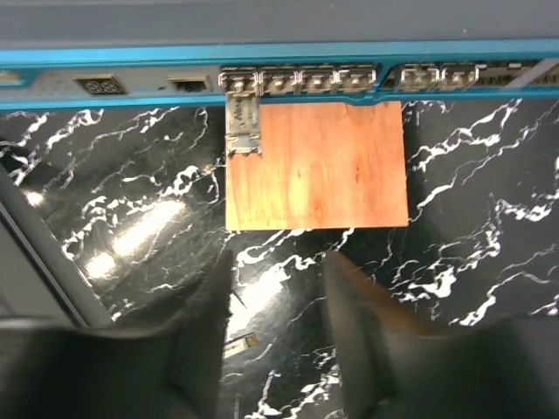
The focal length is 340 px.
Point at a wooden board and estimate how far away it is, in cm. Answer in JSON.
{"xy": [328, 170], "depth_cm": 42.4}
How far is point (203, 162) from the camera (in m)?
0.444
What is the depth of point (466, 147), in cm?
43.2
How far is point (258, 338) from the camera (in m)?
0.419
